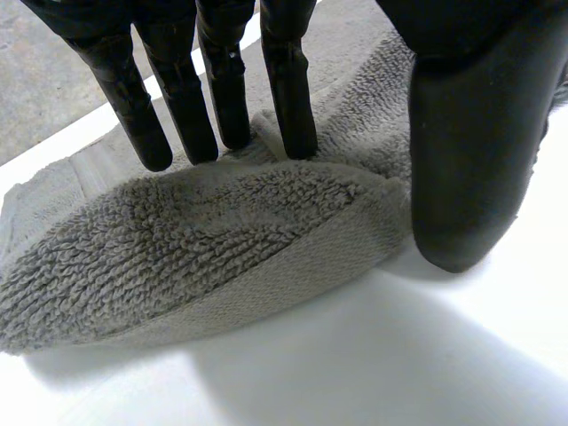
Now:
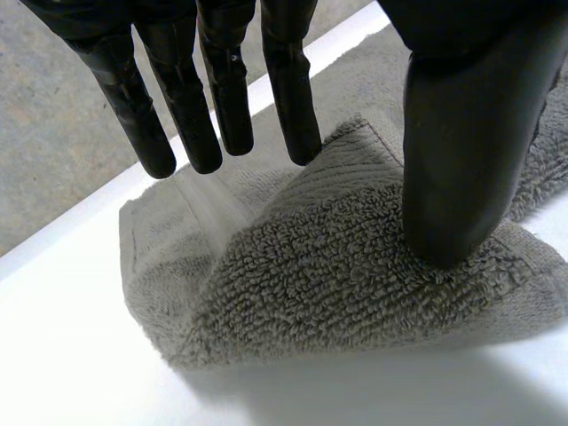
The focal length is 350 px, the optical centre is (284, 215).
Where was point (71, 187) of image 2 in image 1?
out of view
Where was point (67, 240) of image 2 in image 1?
out of view
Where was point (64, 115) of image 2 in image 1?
out of view
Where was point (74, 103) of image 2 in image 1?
out of view
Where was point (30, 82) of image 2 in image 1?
out of view
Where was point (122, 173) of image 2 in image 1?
[24, 154]
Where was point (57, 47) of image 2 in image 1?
out of view
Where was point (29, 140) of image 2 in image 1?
out of view
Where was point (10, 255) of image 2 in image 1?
out of view
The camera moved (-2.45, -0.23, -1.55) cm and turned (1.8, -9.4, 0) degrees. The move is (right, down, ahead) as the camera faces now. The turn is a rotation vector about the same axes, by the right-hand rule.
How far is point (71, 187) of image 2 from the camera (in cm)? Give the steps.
Same point in image 1: out of view, so can't triangulate
Depth by eye ≈ 57.0 cm
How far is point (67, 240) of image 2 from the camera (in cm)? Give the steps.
Same point in image 1: out of view, so can't triangulate
Depth by eye ≈ 47.2 cm
